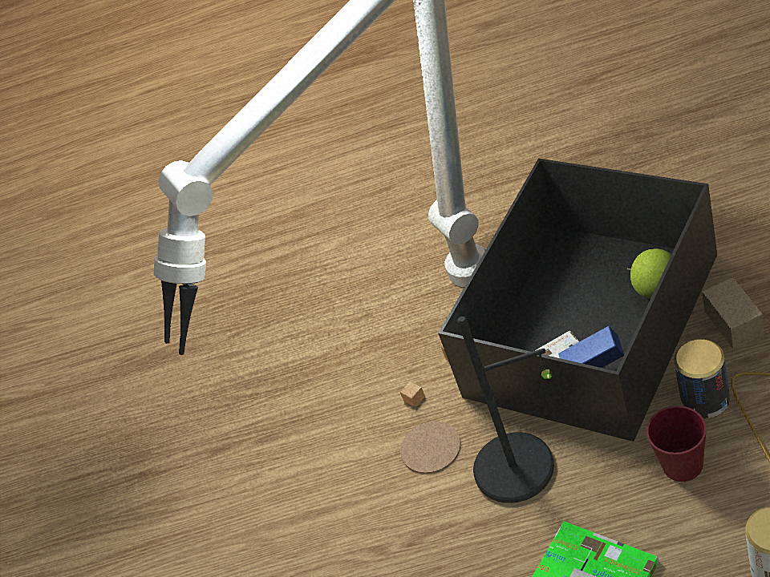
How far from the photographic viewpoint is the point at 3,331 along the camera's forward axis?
2.597 meters

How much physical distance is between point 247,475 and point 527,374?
1.670ft

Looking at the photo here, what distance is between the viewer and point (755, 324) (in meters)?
2.077

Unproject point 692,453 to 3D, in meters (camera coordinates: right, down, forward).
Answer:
(0.443, 0.238, 1.898)

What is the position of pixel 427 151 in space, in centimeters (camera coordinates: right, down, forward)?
(8.3, -27.1, 261.4)

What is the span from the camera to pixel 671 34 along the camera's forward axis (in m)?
2.652

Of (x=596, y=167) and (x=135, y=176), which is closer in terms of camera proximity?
(x=596, y=167)

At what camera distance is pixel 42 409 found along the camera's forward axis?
2424mm

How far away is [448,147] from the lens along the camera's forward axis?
2.141 meters

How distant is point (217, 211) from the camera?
2.663 m

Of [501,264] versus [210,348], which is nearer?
[501,264]

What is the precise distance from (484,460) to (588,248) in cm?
47.0

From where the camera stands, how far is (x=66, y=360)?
249.4cm

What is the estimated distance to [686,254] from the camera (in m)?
2.089

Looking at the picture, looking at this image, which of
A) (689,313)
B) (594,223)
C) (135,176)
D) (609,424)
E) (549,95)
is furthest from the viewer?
(135,176)

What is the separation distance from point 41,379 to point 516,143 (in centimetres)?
101.3

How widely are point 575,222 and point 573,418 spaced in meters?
0.425
